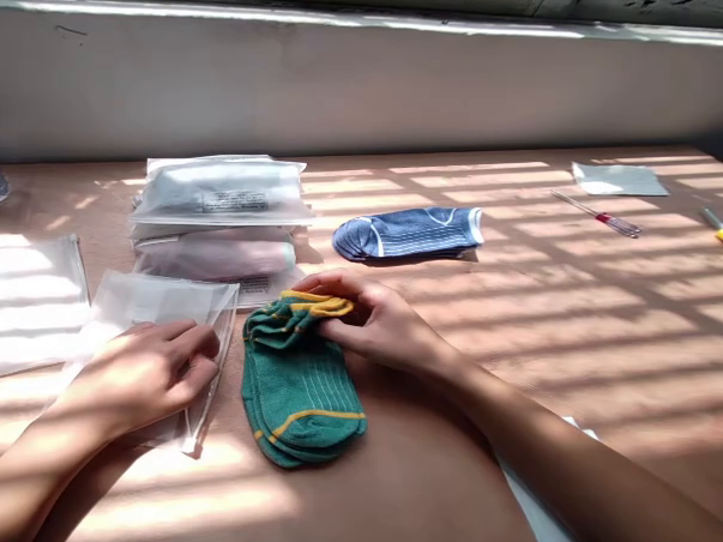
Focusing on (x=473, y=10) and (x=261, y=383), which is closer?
(x=261, y=383)

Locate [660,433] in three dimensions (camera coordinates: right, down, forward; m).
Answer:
(0.251, 0.191, 0.429)

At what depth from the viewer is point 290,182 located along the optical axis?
0.41 meters

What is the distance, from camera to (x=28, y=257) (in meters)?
0.33

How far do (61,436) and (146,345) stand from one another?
0.310 ft

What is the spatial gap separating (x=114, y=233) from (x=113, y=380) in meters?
0.26

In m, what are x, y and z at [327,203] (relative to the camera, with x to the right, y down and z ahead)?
(-0.049, -0.122, 0.525)

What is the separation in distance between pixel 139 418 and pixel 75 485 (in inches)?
3.65

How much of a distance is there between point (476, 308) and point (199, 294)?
30.3cm

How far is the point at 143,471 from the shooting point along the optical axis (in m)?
0.26

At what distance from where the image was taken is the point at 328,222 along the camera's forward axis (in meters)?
0.50

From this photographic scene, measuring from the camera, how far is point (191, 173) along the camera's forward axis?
14.78 inches

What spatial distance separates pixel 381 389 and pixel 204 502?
7.42 inches

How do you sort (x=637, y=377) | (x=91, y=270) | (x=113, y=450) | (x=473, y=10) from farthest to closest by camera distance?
(x=473, y=10) > (x=637, y=377) > (x=91, y=270) > (x=113, y=450)

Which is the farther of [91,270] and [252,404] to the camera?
[91,270]

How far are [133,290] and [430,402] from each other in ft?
1.02

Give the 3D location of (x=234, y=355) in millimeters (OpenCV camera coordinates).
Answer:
(-120, 106, 340)

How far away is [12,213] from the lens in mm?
365

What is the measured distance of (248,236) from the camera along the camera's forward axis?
1.313 feet

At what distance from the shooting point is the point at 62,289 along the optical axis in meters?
0.32

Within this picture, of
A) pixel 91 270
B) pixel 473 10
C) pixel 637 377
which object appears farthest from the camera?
pixel 473 10

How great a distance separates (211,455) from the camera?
28.2 cm
